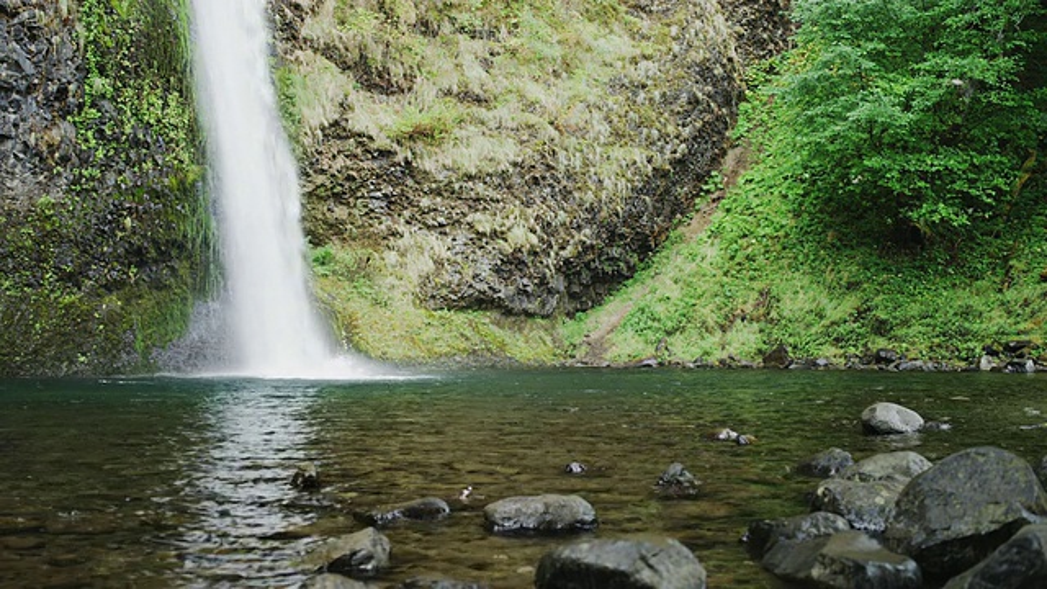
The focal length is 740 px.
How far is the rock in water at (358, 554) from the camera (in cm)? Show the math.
Endpoints: (320, 551), (390, 551)
True span ≈ 36.1 cm
Span in the image = 390 - 320 = 70 px
Depth = focal length * true span / span in the image = 740 * 36.1 / 70 = 381.6 cm
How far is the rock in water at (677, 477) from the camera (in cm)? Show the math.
Endpoints: (654, 484), (701, 484)
True span ≈ 35.0 cm
Span in the image = 701 - 654 = 47 px
Depth = focal length * true span / span in the image = 740 * 35.0 / 47 = 551.1 cm
